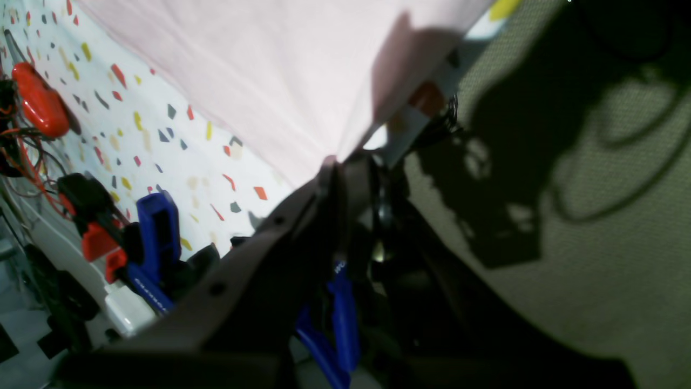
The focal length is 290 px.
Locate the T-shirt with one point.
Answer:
(259, 69)

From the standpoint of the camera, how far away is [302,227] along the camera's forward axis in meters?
0.08

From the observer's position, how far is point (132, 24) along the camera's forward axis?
16.6cm

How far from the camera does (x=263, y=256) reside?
7.0cm

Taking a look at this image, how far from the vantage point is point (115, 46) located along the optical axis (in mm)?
185

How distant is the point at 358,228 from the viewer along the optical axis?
8.7 cm

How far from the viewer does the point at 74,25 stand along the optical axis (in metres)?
0.20

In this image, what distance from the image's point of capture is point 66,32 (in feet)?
0.69
